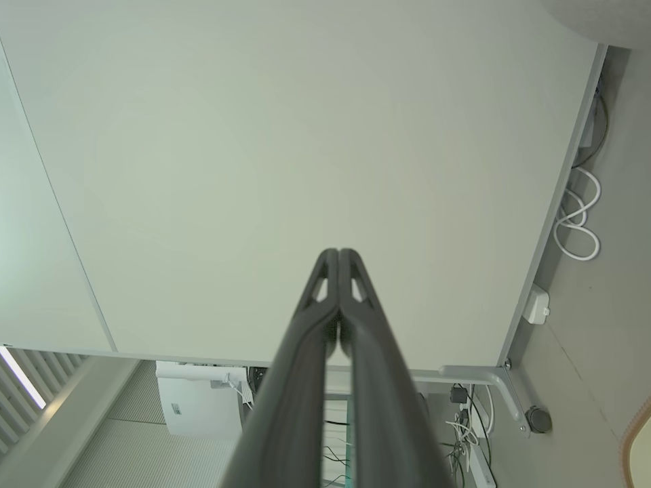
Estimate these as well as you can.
From the camera's viewpoint, the closer of the surface at [531, 243] and the surface at [607, 238] is the surface at [607, 238].
The range from the camera to the surface at [224, 155] is 71 cm.
Looking through the camera, the surface at [613, 430] is about 60 cm away.
The surface at [407, 194] lies at roughly 72 cm from the camera.
